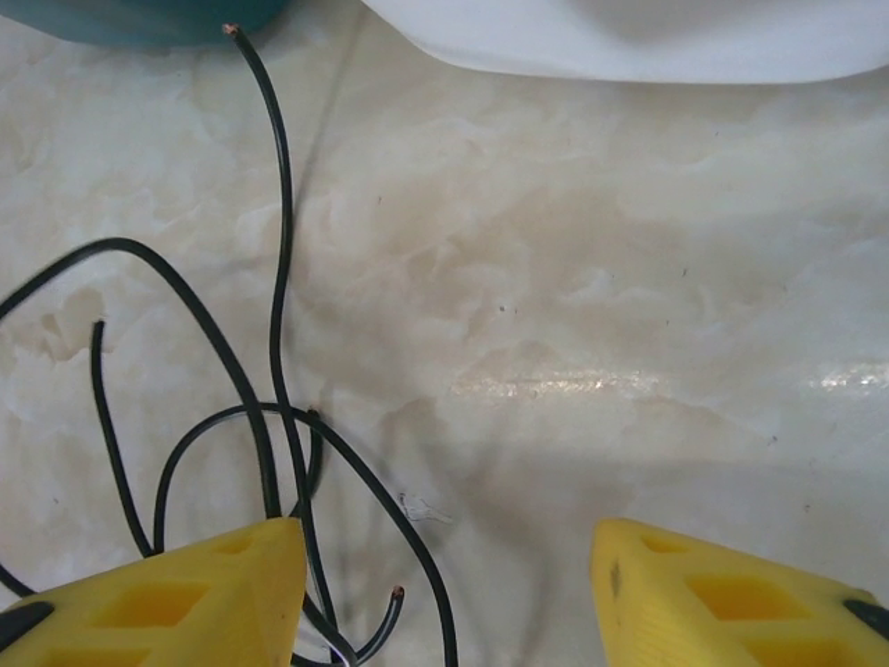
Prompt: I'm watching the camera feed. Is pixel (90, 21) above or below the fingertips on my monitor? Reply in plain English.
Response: Pixel (90, 21) appears above the fingertips in the camera image.

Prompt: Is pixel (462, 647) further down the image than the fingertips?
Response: Yes.

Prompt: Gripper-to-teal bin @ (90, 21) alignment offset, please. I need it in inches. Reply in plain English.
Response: It needs 4.2 in left and 3.5 in up.

